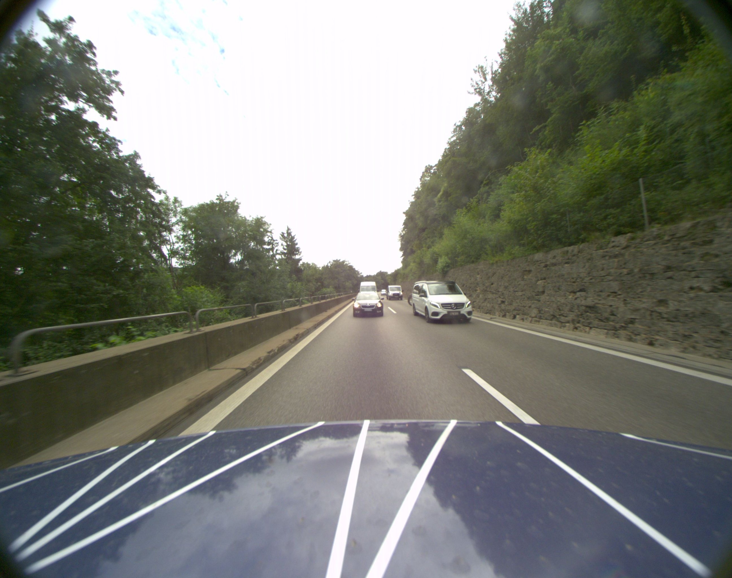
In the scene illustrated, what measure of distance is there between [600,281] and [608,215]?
225 centimetres

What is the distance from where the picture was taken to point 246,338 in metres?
6.38

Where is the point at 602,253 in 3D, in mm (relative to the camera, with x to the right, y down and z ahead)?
(6944, -1137, 7590)

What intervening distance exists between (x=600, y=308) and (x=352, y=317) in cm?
1149

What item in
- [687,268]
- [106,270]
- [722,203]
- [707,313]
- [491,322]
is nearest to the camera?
[707,313]

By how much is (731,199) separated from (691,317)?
10.5 feet

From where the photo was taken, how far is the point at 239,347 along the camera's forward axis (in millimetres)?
5991

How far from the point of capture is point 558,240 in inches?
387

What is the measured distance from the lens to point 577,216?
8861 millimetres

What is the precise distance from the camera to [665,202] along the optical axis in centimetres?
669

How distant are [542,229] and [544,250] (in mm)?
1057

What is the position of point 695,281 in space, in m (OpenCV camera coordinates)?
(6.68, -0.20, 5.22)

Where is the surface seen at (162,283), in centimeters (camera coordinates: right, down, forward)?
(-834, -36, 1044)

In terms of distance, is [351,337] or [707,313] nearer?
[707,313]

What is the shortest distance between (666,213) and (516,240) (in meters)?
6.31

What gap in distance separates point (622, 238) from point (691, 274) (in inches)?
89.4

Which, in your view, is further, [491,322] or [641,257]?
[491,322]

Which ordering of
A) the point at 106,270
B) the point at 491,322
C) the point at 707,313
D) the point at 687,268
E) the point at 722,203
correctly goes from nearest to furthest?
the point at 707,313, the point at 687,268, the point at 722,203, the point at 106,270, the point at 491,322

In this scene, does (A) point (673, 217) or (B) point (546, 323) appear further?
(B) point (546, 323)

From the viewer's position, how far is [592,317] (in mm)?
7348

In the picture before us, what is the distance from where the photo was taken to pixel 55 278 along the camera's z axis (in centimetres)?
880

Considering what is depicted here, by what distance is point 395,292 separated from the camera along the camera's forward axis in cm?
3911

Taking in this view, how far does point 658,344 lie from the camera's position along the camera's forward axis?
5.58 m
